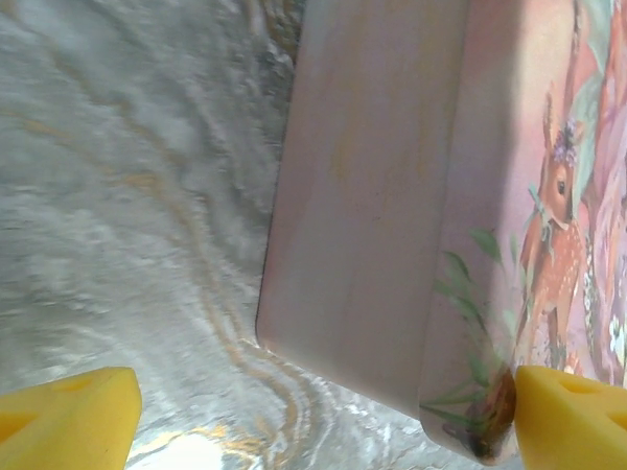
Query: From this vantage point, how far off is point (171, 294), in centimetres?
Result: 12.6 cm.
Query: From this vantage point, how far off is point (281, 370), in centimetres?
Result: 15.5 cm.
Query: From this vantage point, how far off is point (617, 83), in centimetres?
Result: 12.7 cm.
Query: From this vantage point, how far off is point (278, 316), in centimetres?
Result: 13.6 cm.
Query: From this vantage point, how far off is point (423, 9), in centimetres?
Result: 10.5 cm.
